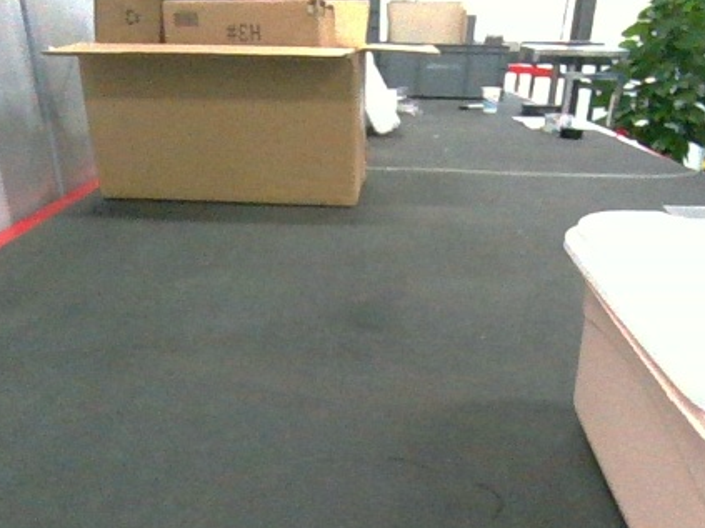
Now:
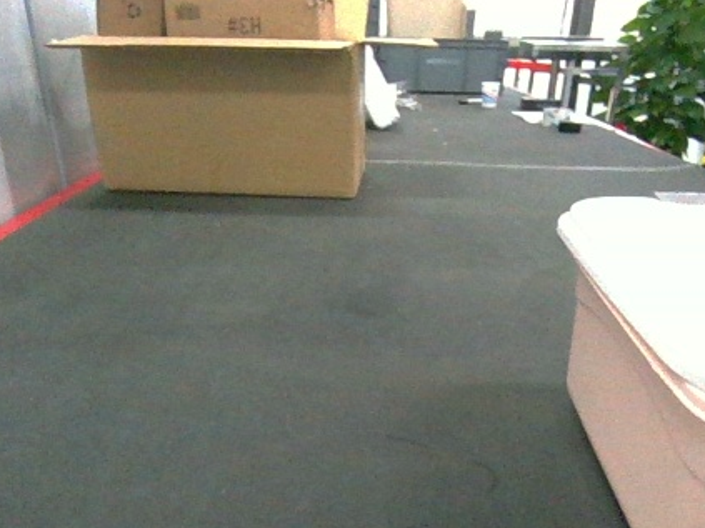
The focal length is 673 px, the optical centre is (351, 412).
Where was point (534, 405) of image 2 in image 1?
[539, 424]
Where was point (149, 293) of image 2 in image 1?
[146, 306]
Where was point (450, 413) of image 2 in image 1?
[454, 433]
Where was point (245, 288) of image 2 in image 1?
[244, 301]
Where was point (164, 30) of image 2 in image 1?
[162, 37]
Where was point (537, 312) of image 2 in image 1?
[541, 325]
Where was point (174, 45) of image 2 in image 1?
[172, 53]
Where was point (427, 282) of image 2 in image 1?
[429, 294]
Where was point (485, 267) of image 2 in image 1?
[488, 278]
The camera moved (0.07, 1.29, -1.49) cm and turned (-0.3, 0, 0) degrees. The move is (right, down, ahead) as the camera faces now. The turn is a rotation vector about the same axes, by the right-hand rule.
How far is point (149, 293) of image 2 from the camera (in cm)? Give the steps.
Match in image 1: (146, 306)
Lens distortion: small
Without the rotation = (146, 306) rotated by (0.3, 0, 0) degrees = (146, 302)
Shift in y = 302 − 293 = 9 px, too small to triangulate
Depth by eye ≈ 78.4 cm
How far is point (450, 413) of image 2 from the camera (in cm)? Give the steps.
Match in image 1: (454, 433)
Lens distortion: small
Without the rotation = (454, 433) rotated by (0.3, 0, 0) degrees = (454, 429)
Shift in y = 429 − 413 = 16 px
Pixels from centre = 429 − 412 = 17 px
Depth = (focal length × move down − pixels from centre × move ahead) / shift = (673 × 1.29 − 17 × (-1.49)) / 16 = (868.17 − (-25.33)) / 16 = 893.5 / 16 = 55.8 cm
